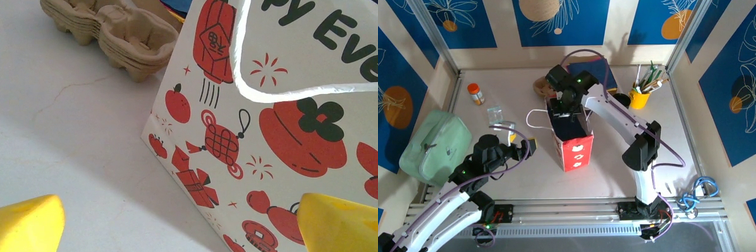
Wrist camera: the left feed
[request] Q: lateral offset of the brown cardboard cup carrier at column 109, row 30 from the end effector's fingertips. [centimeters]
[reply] 9.7 centimeters to the left
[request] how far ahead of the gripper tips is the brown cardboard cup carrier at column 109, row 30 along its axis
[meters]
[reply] 0.296 meters
